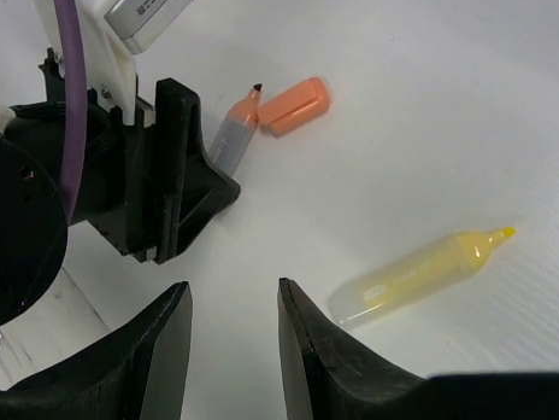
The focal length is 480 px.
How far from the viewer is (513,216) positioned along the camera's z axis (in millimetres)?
252

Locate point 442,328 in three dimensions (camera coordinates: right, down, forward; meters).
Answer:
(0.086, 0.063, 0.255)

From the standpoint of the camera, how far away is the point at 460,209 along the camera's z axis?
0.264 m

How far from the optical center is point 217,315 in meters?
0.312

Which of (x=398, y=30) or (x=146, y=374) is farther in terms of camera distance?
(x=398, y=30)

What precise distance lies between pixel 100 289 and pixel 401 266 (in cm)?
22.8

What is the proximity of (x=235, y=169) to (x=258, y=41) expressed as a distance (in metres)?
0.094

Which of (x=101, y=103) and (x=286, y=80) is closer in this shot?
(x=101, y=103)

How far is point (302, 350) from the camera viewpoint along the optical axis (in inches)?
3.52

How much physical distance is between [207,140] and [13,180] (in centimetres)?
21.9

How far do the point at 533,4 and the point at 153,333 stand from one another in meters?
0.275

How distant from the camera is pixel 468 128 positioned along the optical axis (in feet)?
0.889

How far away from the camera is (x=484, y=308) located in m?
0.248

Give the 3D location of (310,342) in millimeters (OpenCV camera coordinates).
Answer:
(6, 26, 94)

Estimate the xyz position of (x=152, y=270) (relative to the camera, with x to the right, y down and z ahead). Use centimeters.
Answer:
(-9.3, 4.4, 34.1)

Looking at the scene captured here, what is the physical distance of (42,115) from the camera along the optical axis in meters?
0.203

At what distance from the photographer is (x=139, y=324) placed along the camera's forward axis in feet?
0.343

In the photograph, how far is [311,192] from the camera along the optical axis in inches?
11.90

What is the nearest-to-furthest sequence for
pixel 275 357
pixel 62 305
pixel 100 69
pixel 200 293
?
pixel 100 69 < pixel 275 357 < pixel 200 293 < pixel 62 305

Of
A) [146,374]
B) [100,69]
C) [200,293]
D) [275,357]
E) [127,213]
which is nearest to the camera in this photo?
[146,374]

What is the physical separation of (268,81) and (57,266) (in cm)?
22.6

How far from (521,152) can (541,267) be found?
0.060 metres
